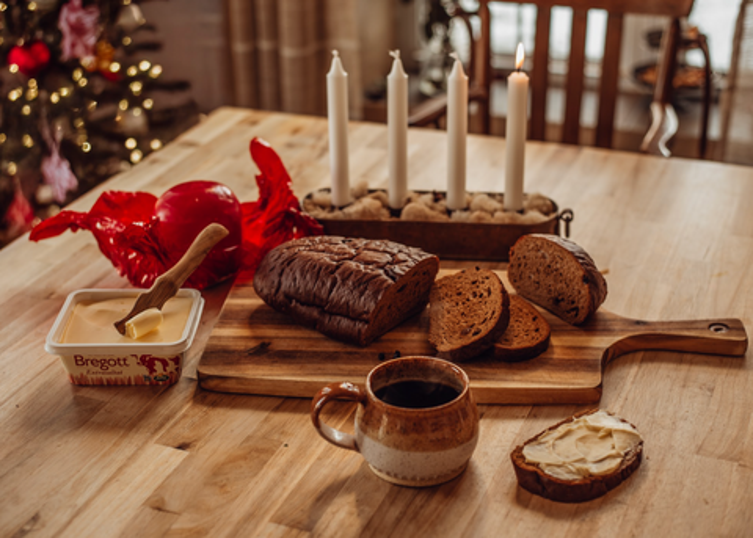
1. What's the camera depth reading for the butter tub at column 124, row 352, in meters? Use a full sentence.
From the viewpoint of this photo, the butter tub at column 124, row 352 is 1.16 metres away.
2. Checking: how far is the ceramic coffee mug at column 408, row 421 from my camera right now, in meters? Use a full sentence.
From the lens, the ceramic coffee mug at column 408, row 421 is about 1.01 metres away.
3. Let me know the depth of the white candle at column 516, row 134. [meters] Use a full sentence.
From where the picture was taken, the white candle at column 516, row 134 is about 1.38 metres away.
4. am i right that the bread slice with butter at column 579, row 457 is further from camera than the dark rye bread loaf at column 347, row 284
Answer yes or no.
no
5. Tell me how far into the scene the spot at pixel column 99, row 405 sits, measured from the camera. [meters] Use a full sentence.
Along the camera's viewing axis, the spot at pixel column 99, row 405 is 1.17 metres out.
